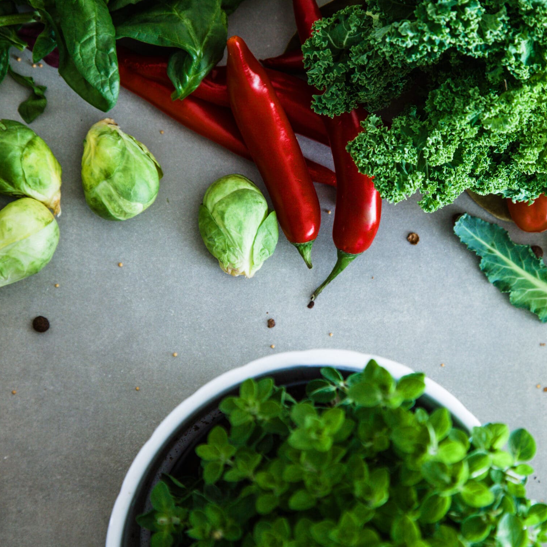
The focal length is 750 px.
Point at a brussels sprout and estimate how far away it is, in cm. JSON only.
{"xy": [237, 225], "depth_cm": 29.1}
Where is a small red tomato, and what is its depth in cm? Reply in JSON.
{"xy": [533, 213], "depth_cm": 31.1}
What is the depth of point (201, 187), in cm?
30.9
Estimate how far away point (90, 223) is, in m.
0.30
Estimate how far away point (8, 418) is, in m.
0.29
